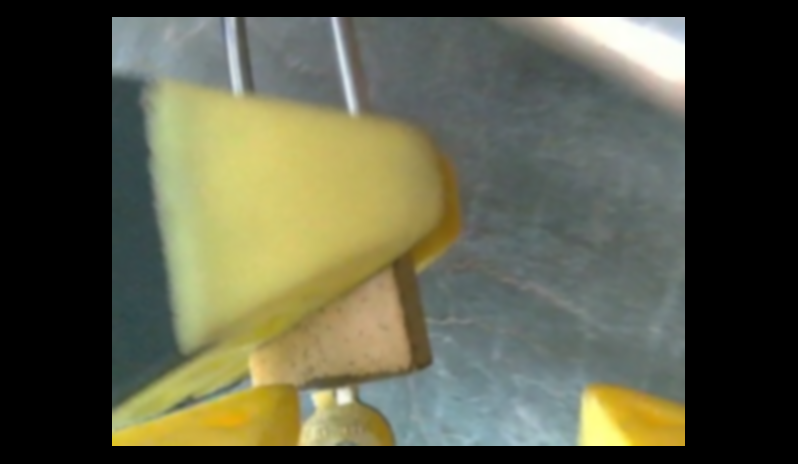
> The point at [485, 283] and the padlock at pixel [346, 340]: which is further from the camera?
point at [485, 283]
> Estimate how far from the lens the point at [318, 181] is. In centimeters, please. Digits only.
8.7
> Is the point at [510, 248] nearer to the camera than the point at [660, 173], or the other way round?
point at [660, 173]
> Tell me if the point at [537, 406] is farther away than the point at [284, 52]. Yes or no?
no
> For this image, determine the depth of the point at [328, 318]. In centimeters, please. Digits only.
10.2
